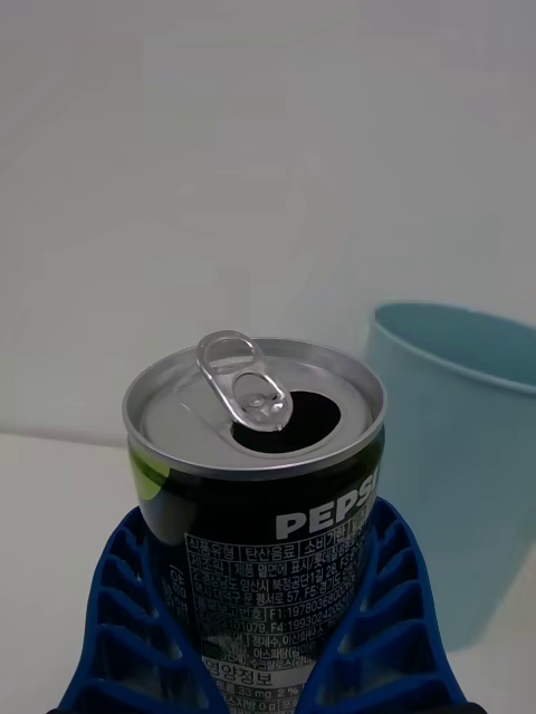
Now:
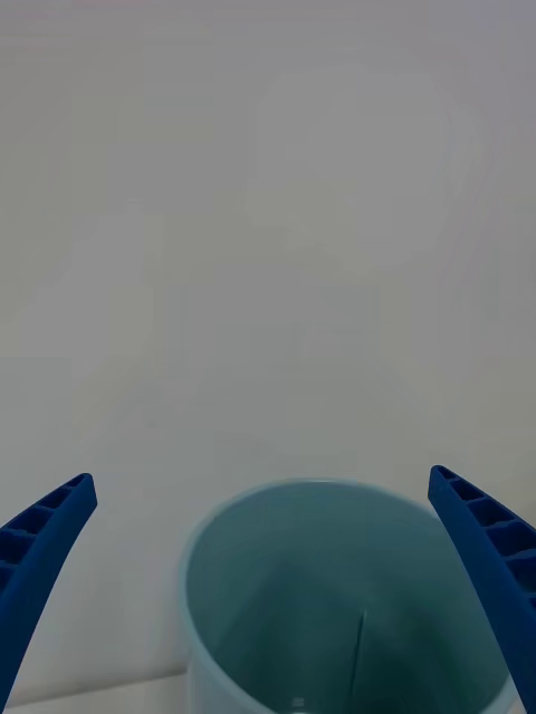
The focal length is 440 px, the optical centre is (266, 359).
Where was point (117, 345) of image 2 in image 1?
[334, 170]
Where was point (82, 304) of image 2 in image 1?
[318, 131]
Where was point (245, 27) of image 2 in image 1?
out of view
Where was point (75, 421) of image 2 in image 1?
[289, 227]
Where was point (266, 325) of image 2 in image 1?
[451, 174]
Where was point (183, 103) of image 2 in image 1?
out of view
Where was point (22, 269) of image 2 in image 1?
[284, 96]
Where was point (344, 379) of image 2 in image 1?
[503, 236]
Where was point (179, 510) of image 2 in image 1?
[344, 322]
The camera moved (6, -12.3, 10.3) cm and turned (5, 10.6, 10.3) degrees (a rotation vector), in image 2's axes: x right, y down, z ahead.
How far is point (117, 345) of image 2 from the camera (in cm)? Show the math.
In image 1: (334, 170)
Lens distortion: small
Without the rotation = (334, 170) rotated by (-5, -10.6, -10.3) degrees = (221, 213)
Shift in y = 213 − 345 = -132 px
Pixels from centre = 213 − 359 = -146 px
Depth = (focal length × move down − pixels from centre × move ahead) ÷ shift = (440 × (-12.3) − (-146) × 10.3) ÷ (-132) = (-5412 − (-1503.8)) ÷ (-132) = -3908.2 ÷ (-132) = 29.6 cm
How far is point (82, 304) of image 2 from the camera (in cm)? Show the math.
In image 1: (318, 131)
Lens distortion: small
Without the rotation = (318, 131) rotated by (-5, -10.6, -10.3) degrees = (200, 179)
Shift in y = 179 − 304 = -125 px
Pixels from centre = 179 − 359 = -180 px
Depth = (focal length × move down − pixels from centre × move ahead) ÷ shift = (440 × (-12.3) − (-180) × 10.3) ÷ (-125) = (-5412 − (-1854)) ÷ (-125) = -3558 ÷ (-125) = 28.5 cm
